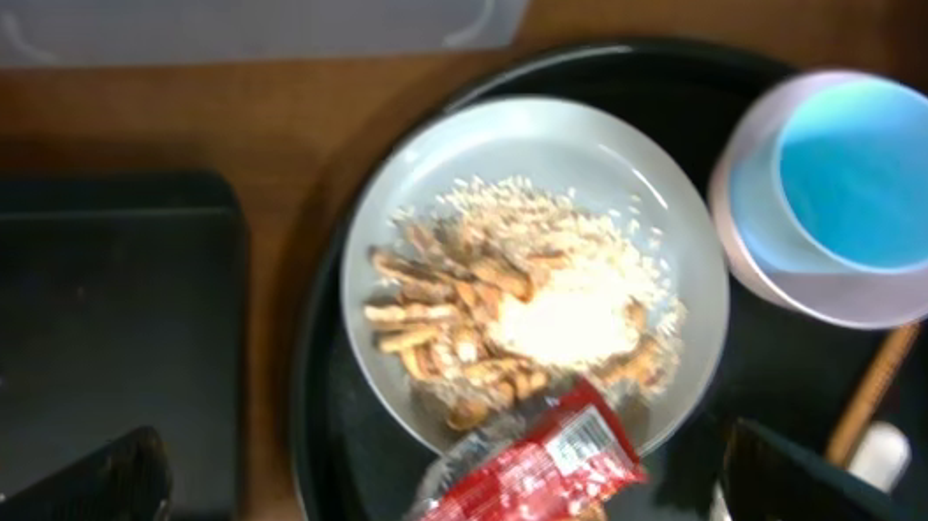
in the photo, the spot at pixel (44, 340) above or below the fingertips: above
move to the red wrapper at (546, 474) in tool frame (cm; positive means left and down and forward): -4.1, 11.6, 10.3
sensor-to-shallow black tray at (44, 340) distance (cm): 28.6
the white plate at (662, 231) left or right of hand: right
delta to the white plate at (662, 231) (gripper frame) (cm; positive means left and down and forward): -11.1, 4.9, 20.3
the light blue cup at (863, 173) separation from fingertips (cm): 26.2
